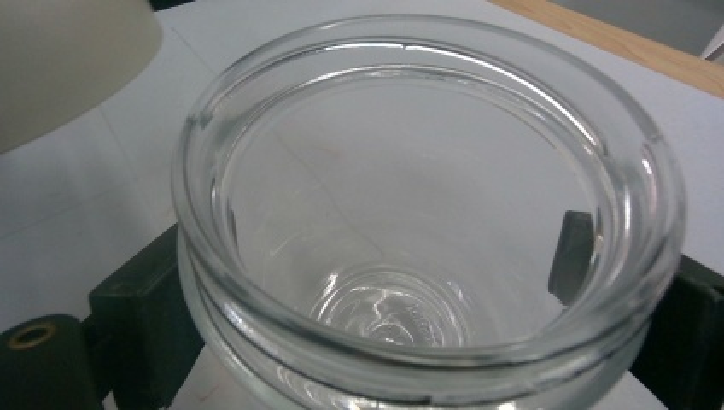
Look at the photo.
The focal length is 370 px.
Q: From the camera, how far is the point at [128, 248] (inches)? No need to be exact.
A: 8 in.
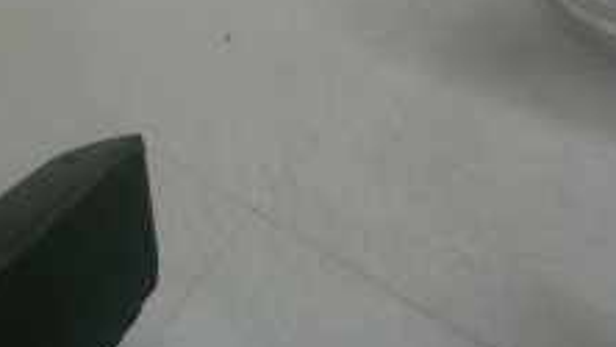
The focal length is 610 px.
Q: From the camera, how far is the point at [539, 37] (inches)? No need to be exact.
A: 7 in.
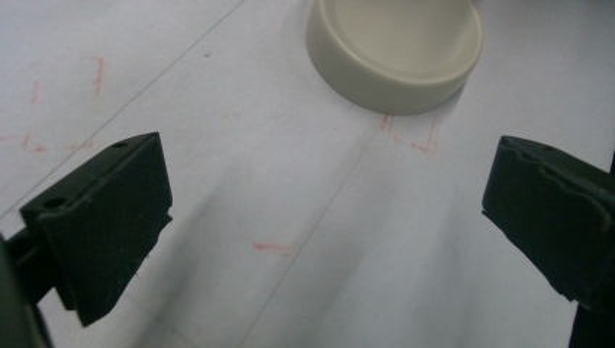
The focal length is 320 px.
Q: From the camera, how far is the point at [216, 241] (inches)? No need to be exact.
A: 5 in.
